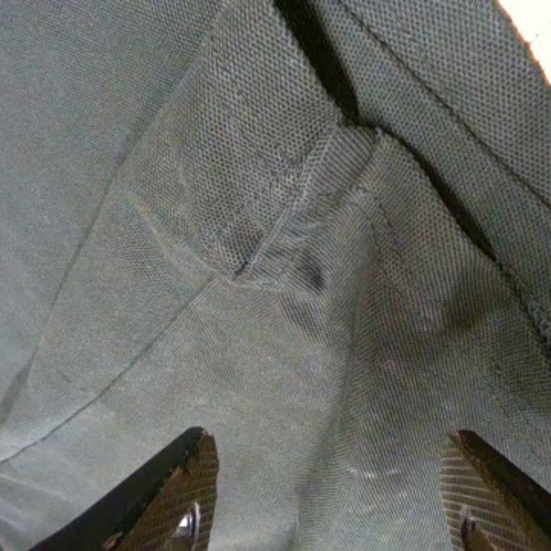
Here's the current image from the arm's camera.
side shift to align with the black fabric at x=221, y=221 = 0.03 m left
the black fabric at x=221, y=221 forward distance from tips along the tool axis = 0.05 m
the black fabric at x=221, y=221 above/below tool axis (wrist cam) = 0.03 m up
